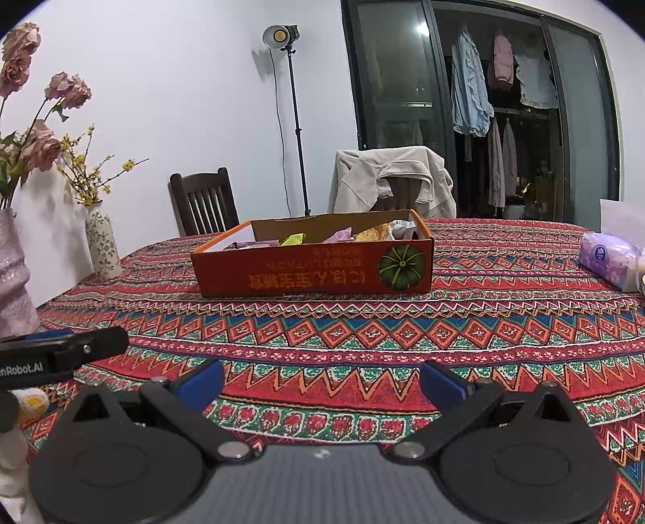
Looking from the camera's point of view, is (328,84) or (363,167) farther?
(328,84)

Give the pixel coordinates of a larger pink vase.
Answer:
(12, 274)

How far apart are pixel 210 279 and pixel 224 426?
255 millimetres

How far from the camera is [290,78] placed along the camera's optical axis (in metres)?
1.63

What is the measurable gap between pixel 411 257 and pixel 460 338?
12.1 cm

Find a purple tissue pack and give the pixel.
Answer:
(613, 258)

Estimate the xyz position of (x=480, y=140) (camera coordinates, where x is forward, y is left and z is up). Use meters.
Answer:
(2.653, -1.725, 1.656)

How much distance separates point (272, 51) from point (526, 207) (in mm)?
3369

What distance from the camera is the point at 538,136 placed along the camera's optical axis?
264.4cm

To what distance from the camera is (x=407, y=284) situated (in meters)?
0.36

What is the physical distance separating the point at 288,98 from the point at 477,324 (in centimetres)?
196.3

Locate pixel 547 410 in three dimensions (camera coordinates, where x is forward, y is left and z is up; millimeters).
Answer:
(67, -69, -37)

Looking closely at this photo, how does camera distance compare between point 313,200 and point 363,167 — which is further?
point 313,200

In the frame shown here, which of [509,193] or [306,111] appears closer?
[306,111]

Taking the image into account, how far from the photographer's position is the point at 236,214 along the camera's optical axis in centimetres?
135.4

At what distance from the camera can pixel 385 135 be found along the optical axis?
191.8 cm

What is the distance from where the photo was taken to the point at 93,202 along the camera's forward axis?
1.732 feet

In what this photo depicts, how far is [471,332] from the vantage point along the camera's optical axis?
271 mm

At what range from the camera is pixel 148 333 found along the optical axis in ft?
1.10
